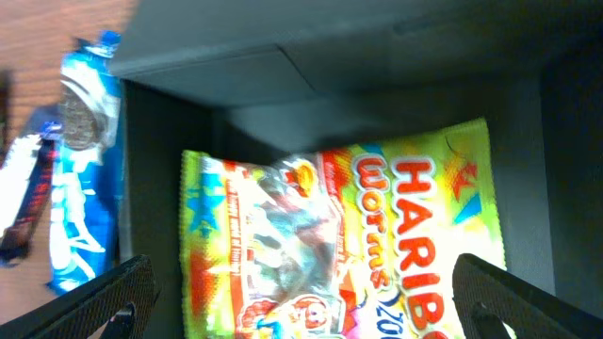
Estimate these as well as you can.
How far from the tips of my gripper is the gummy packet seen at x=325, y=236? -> 0.070 meters
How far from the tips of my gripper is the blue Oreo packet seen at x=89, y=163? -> 0.170 meters
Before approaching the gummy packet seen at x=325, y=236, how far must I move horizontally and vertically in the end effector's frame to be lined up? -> right by 0.014 meters, then down by 0.030 meters
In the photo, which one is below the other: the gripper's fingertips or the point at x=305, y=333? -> the point at x=305, y=333
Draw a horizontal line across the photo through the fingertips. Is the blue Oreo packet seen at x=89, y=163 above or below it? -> above
